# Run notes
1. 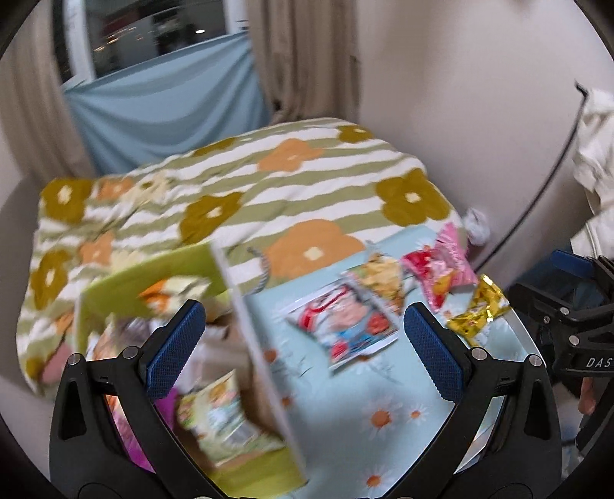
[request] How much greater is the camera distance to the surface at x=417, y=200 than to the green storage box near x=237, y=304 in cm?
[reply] 51.5 cm
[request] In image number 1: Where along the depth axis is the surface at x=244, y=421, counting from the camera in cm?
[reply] 18.5 cm
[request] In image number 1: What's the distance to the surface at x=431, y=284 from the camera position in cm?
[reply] 33.2 cm
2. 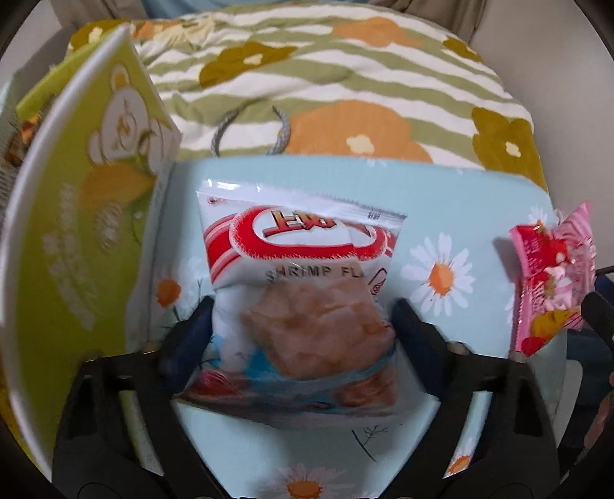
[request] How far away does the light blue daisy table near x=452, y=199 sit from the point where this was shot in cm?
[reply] 16.0 cm
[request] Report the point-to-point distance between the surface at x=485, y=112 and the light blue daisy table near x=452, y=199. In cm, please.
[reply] 51.3 cm
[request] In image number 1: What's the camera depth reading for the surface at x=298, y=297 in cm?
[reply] 36.7 cm
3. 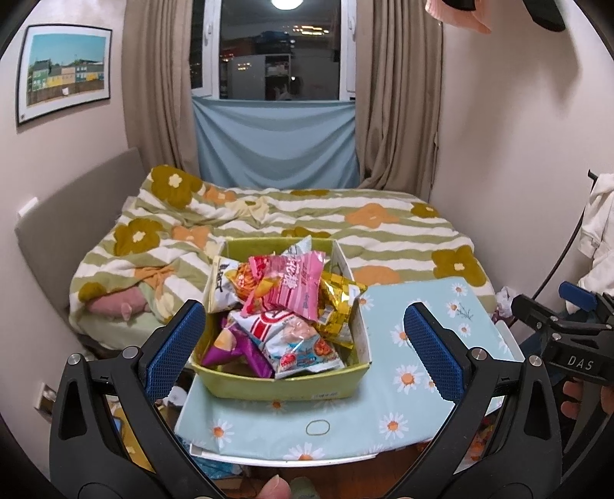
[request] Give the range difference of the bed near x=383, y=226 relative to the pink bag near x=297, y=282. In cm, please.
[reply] 80.0 cm
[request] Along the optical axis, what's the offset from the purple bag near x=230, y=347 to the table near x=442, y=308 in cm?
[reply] 19.0 cm
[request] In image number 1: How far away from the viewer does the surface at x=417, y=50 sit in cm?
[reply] 71.8 cm
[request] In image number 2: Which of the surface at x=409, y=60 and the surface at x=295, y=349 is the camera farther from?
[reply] the surface at x=409, y=60
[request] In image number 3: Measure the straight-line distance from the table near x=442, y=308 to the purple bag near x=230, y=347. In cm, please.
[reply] 47.3 cm
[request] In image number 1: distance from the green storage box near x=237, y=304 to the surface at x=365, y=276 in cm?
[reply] 17.0 cm
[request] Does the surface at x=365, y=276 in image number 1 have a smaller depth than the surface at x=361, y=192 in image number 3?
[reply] yes
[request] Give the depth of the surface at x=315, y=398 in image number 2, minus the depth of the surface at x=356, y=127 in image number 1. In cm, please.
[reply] -105.3 cm
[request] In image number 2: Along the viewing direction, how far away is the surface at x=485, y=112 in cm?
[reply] 41.1 cm
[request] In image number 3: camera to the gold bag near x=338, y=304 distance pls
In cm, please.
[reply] 33.0 cm
